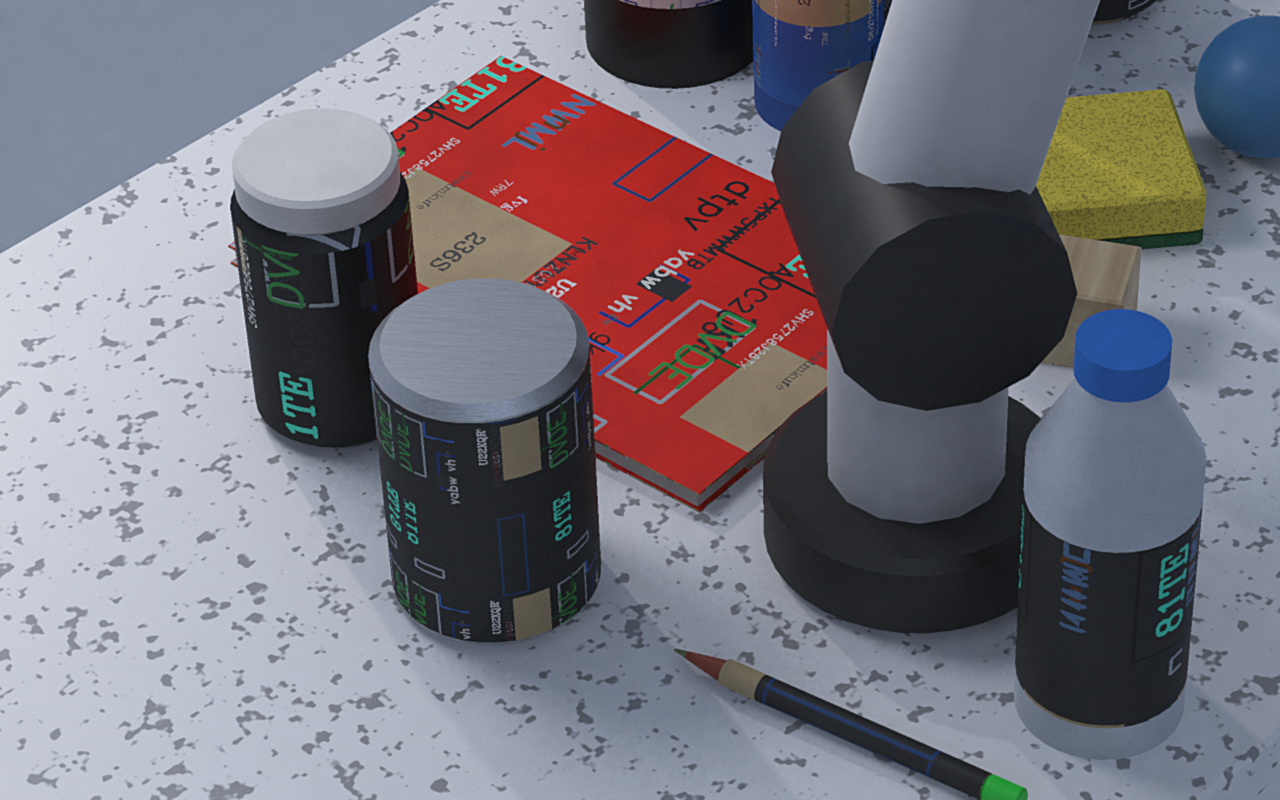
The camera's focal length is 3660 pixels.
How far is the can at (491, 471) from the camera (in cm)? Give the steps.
Real size: about 12.6 cm
Edge pixels: (471, 279), (509, 642)
Size in pixels = sqrt((509 - 471)^2 + (642 - 279)^2) = 365 px
Distance = focal length * real size / size in pixels = 3660 * 12.6 / 365 = 126.3 cm
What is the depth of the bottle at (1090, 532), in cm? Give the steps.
Real size: about 5.7 cm
Edge pixels: (1022, 528), (1199, 540)
Size in pixels = sqrt((1199 - 1022)^2 + (540 - 528)^2) = 177 px
Distance = focal length * real size / size in pixels = 3660 * 5.7 / 177 = 117.9 cm
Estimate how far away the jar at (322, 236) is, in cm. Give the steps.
Real size: about 12.5 cm
Edge pixels: (310, 109), (344, 447)
Size in pixels = sqrt((344 - 310)^2 + (447 - 109)^2) = 340 px
Distance = focal length * real size / size in pixels = 3660 * 12.5 / 340 = 134.6 cm
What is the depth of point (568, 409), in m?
1.212
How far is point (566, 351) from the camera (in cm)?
121.5
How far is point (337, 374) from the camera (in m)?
1.319
